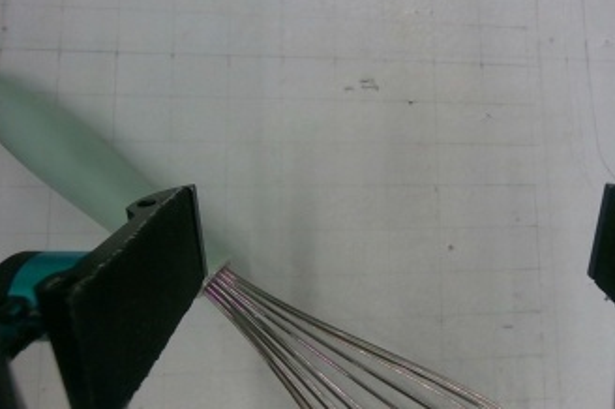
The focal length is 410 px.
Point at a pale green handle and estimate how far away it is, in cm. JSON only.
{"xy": [49, 141], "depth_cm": 15.6}
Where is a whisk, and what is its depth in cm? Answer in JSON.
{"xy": [336, 372], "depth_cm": 17.0}
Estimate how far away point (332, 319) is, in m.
0.172
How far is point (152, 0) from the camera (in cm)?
17.8
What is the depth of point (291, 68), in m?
0.181
